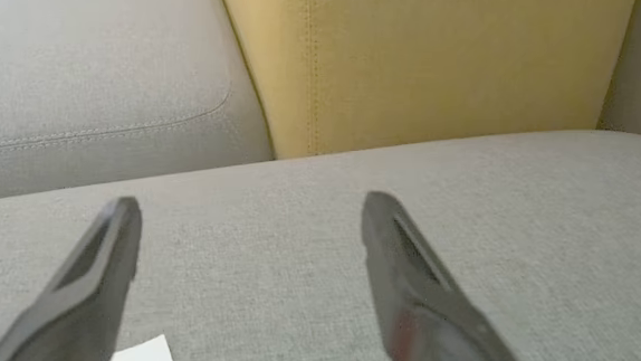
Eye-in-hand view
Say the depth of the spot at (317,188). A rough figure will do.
~0.35 m
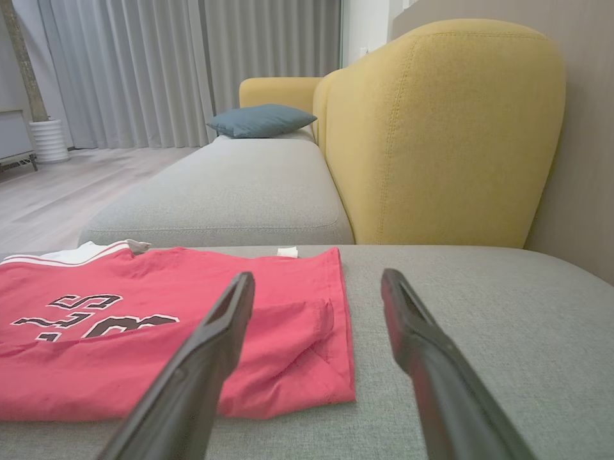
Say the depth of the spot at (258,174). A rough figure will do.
~0.85 m
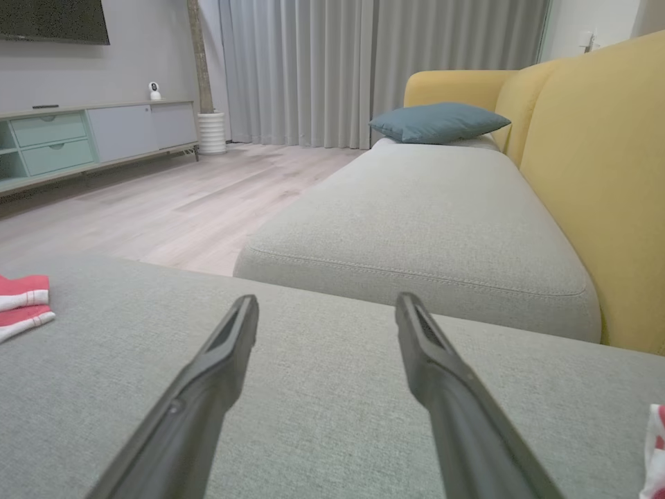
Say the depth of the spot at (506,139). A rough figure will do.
~1.57 m
